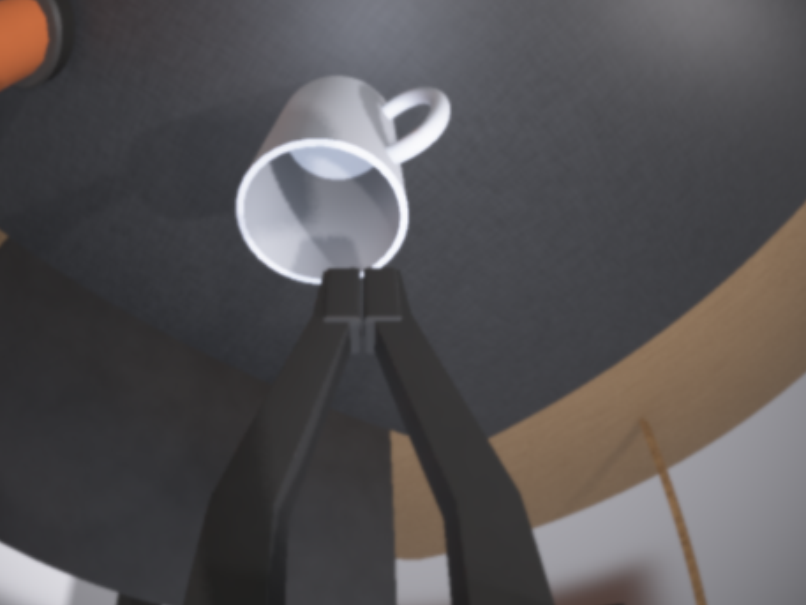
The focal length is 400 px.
Pixel (782, 69) sits on which side of the fingers, left or right? Answer in JSON. -> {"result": "right"}
How far do the fingertips need to slide left or right to match up with the mug near (328, 186)? (Unit: metres) Answer in JSON. Positive means right. -> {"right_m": -0.024}
How far do the arm's fingertips sit from pixel (612, 263)? (Unit: metres) Answer in JSON. -> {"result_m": 0.330}
Robot self-check: advance 0.3 metres in gripper direction; still short of the mug near (328, 186)? Answer in JSON. -> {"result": false}
If the end effector travels 0.22 metres straight along where it's pointed, does it stop short of pixel (782, 69)? Answer in JSON. -> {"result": false}
